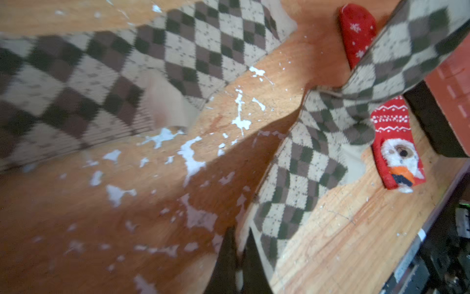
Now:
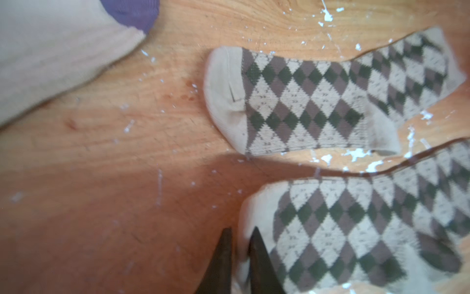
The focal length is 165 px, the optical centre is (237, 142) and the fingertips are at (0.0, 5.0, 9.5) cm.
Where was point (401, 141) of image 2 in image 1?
[225, 107]
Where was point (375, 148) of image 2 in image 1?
[165, 126]
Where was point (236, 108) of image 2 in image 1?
out of view
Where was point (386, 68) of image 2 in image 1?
[188, 28]
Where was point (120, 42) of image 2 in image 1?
out of view
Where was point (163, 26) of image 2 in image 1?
out of view
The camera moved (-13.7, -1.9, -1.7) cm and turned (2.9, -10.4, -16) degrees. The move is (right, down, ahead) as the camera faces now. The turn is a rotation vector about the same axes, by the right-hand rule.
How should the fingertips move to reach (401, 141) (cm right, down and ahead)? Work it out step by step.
Match in image 1: (225, 107)
Lens distortion: small
With the camera's turn undone = (225, 107) rotated by (-2.9, 10.4, 16) degrees = (264, 118)
Disparity in x = 264 - 401 = -137 px
Pixels from centre = 264 - 237 = 27 px
Depth = (focal length * move right - pixels from centre * move ahead) / disparity = (165 * (-13.7) - 27 * (-1.7)) / (-137) = (-2260.5 - (-45.9)) / (-137) = -2214.6 / (-137) = 16.2 cm
Right of the camera = (x - centre x) * depth / focal length = (401 - 237) * 16.2 / 165 = 16.1 cm
Down from the camera = (y - centre y) * depth / focal length = (141 - 142) * 16.2 / 165 = -0.1 cm
From the fingertips = (right, down, depth) - fingertips = (16.1, -0.1, 16.2) - (0.0, 5.0, 9.5) = (16.1, -5.1, 6.7) cm
Between the fingers? no
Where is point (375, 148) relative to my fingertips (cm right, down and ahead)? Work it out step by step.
Match in image 1: (165, 126)
Lens distortion: small
With the camera's turn undone = (165, 126) rotated by (-2.9, 10.4, 16) degrees = (204, 121)
Disparity in x = 204 - 375 = -171 px
Pixels from centre = 204 - 237 = -33 px
Depth = (focal length * move right - pixels from centre * move ahead) / disparity = (165 * (-13.7) - (-33) * (-1.7)) / (-171) = (-2260.5 - 56.1) / (-171) = -2316.6 / (-171) = 13.5 cm
Right of the camera = (x - centre x) * depth / focal length = (375 - 237) * 13.5 / 165 = 11.3 cm
Down from the camera = (y - centre y) * depth / focal length = (148 - 142) * 13.5 / 165 = 0.5 cm
From the fingertips = (right, down, depth) - fingertips = (11.3, 0.5, 13.5) - (0.0, 5.0, 9.5) = (11.3, -4.5, 4.0) cm
Between the fingers? no
